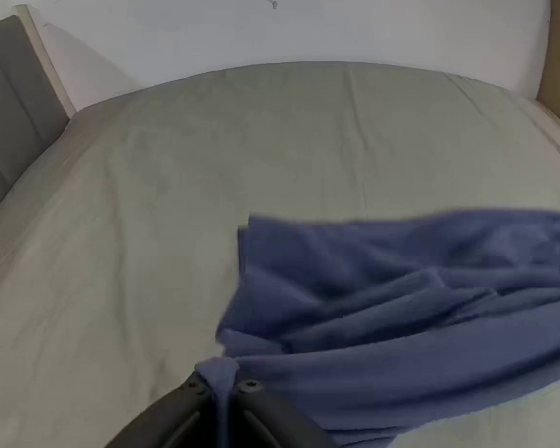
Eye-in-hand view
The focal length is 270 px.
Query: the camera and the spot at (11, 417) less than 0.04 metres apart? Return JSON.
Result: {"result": false}
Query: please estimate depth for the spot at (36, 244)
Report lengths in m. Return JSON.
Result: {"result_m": 0.242}
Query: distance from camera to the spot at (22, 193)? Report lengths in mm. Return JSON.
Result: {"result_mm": 335}
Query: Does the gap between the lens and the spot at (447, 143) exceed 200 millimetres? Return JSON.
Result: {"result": true}
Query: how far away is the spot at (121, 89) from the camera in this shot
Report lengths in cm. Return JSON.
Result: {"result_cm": 61.0}
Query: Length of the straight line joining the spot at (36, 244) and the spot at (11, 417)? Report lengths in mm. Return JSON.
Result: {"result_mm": 212}
